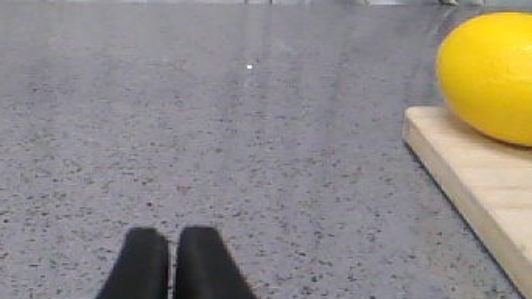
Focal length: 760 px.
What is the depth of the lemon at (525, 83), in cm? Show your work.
Real size ≈ 6.6 cm
Edge pixels: (525, 13), (525, 147)
Apparent size = 147 - 13 = 134 px
Distance from the camera = focal length · real size / apparent size = 760 · 6.6 / 134 = 37.4 cm
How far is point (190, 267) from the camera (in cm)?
9.9
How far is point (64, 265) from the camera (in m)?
0.312
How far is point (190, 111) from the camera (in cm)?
48.0
